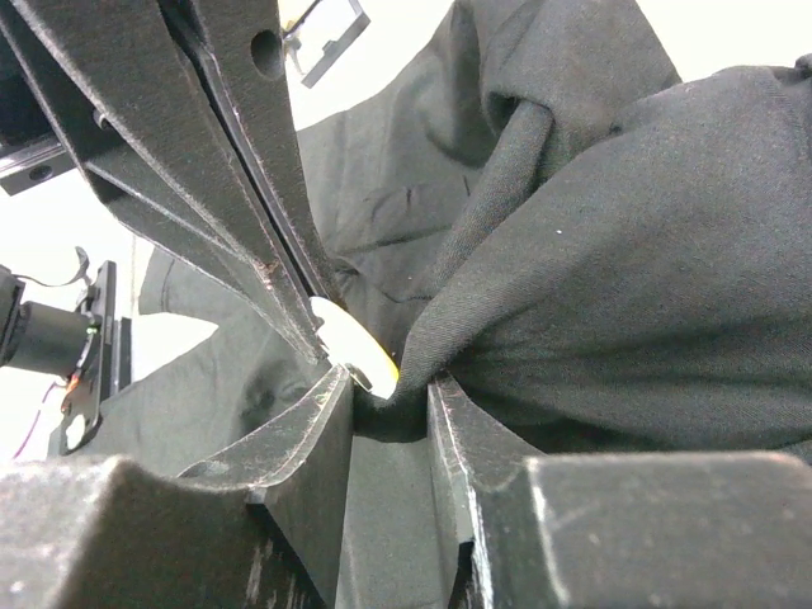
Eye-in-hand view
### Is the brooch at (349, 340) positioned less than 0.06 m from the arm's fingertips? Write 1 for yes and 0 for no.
1

